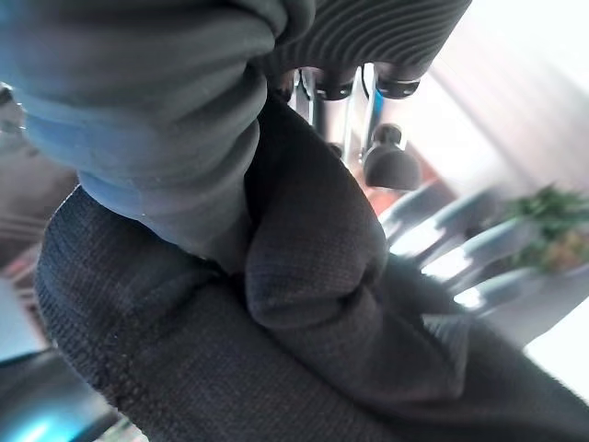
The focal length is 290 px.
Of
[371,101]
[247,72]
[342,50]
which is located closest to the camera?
[247,72]

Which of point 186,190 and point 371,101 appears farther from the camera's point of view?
point 371,101

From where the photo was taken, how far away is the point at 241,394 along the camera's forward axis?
0.064 metres

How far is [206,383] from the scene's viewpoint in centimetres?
6.5

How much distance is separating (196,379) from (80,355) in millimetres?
28

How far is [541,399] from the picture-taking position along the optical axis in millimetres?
72

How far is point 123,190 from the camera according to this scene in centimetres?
6.0

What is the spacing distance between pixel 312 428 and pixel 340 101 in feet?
0.350

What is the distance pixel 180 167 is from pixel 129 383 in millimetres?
51

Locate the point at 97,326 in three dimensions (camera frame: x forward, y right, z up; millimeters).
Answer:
(65, -41, -20)

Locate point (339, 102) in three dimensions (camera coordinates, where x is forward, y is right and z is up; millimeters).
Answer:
(112, 22, 51)

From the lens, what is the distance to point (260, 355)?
66mm

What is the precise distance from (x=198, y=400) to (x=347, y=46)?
0.096m

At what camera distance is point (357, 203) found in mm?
67

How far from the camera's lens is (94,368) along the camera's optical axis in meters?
0.066

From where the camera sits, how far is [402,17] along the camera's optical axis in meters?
0.069

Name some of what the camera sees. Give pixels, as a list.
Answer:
- garment (313, 268)

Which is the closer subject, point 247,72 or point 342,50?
point 247,72
